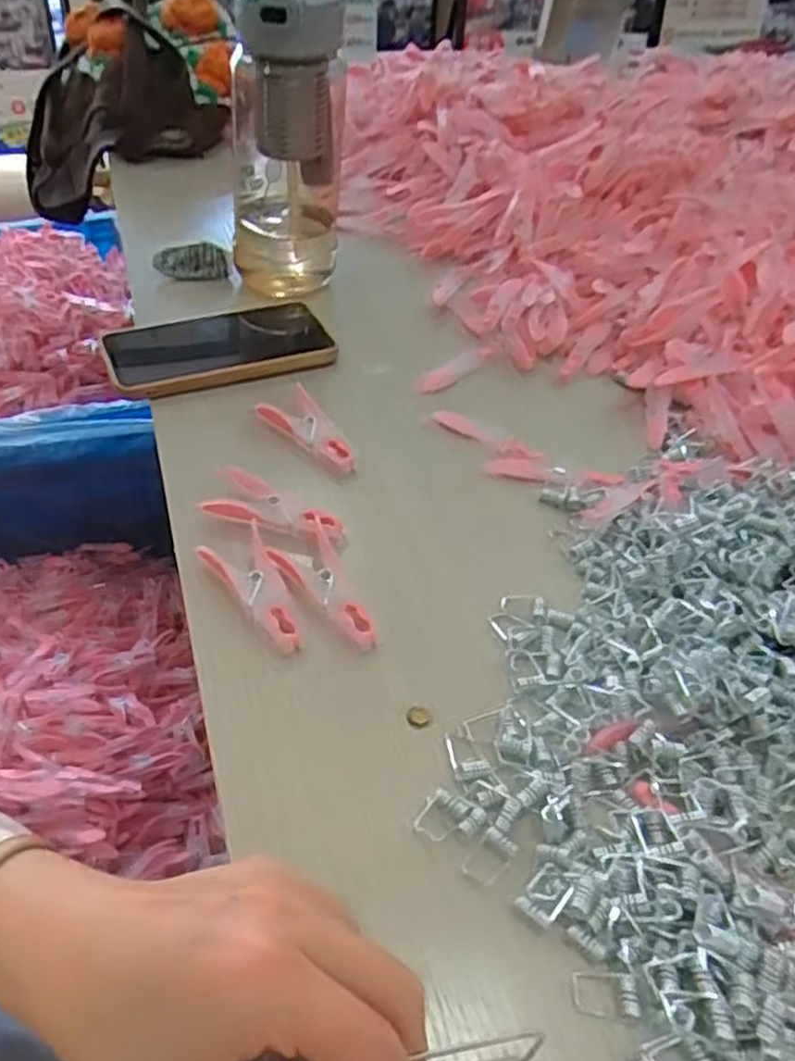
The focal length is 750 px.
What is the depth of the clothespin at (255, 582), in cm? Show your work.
Endpoints: (196, 549), (298, 649)
Real span ≈ 7.2 cm
Span in pixels = √((298 - 196)² + (649 - 549)²) = 143 px
Distance from the camera = focal length × real span / span in pixels = 750 × 7.2 / 143 = 37.8 cm
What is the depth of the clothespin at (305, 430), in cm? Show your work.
Endpoints: (255, 406), (354, 472)
Real span ≈ 7.4 cm
Span in pixels = √((354 - 255)² + (472 - 406)²) = 119 px
Distance from the camera = focal length × real span / span in pixels = 750 × 7.4 / 119 = 46.6 cm
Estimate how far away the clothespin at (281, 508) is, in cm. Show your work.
Endpoints: (203, 502), (344, 544)
Real span ≈ 8.2 cm
Span in pixels = √((344 - 203)² + (544 - 502)²) = 147 px
Distance from the camera = focal length × real span / span in pixels = 750 × 8.2 / 147 = 41.8 cm
